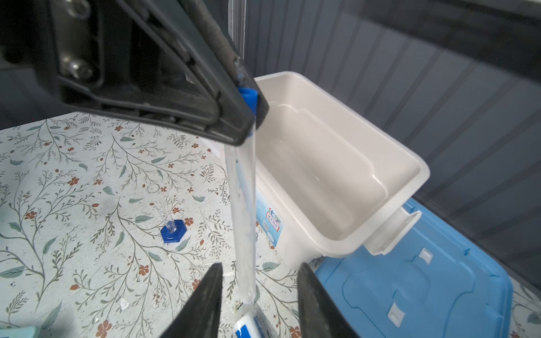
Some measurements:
tool tip to the blue lid at (442, 290) (millimeters)	428
